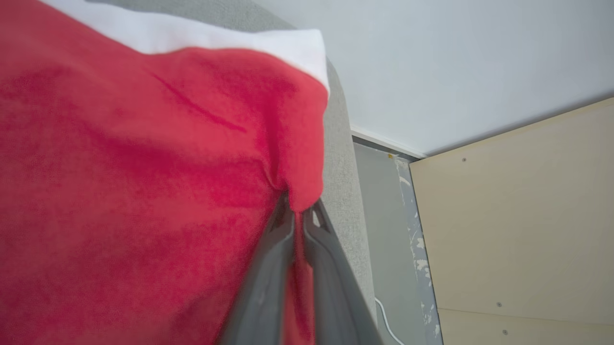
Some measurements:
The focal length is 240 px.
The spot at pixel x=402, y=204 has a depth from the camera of 0.899 m.
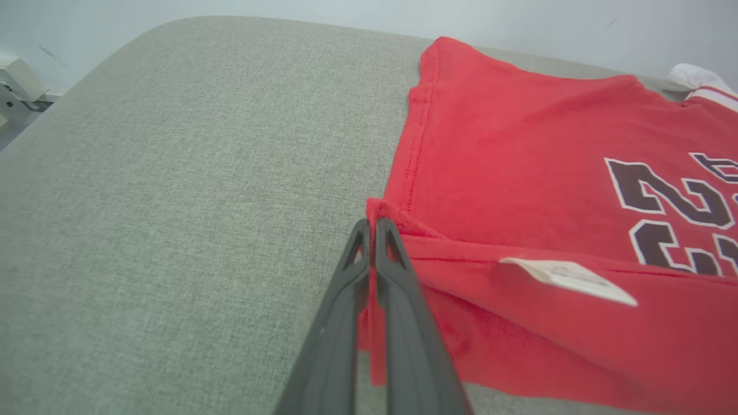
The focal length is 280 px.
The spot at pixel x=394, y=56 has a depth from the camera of 0.255 m.
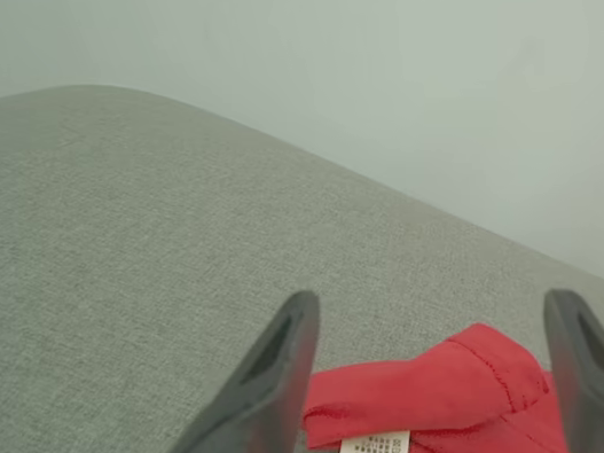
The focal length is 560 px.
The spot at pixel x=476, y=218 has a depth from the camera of 0.633 m.
